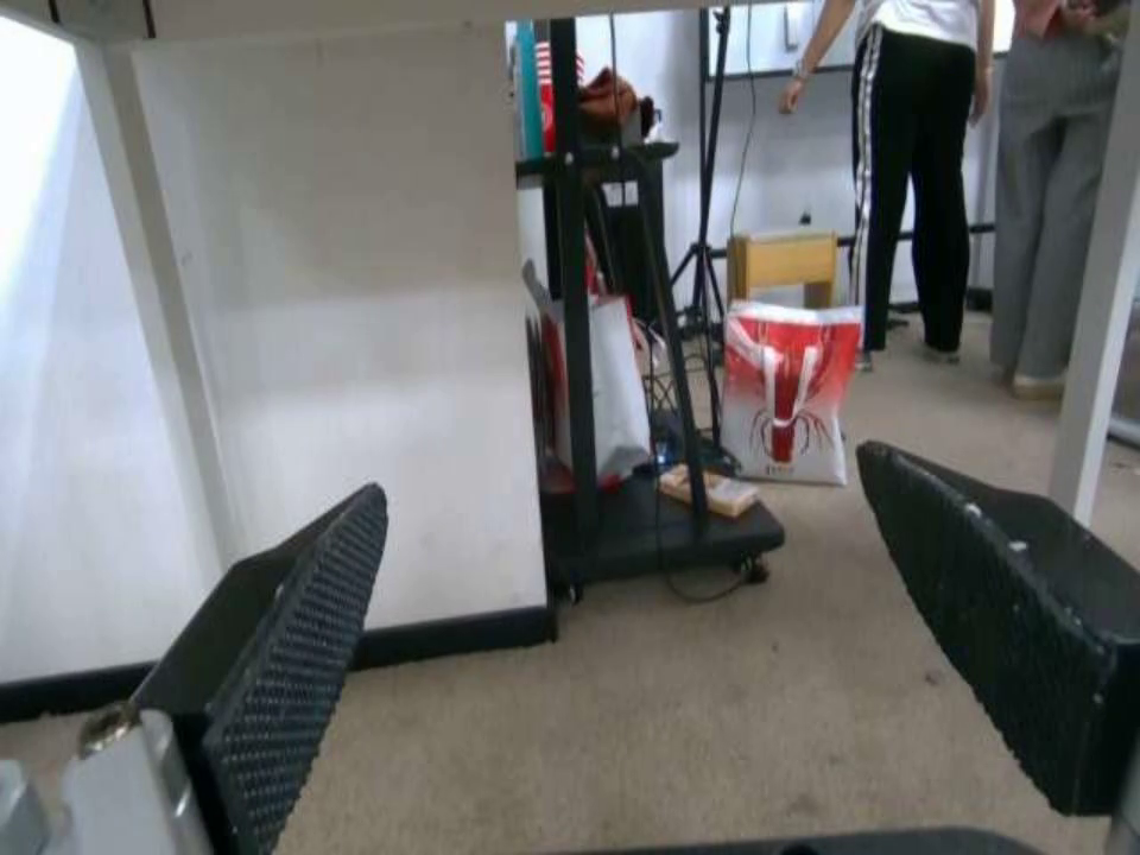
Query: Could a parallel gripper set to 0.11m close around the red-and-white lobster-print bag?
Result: no
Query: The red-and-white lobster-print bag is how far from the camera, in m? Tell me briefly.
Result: The range from the camera to the red-and-white lobster-print bag is 1.32m.
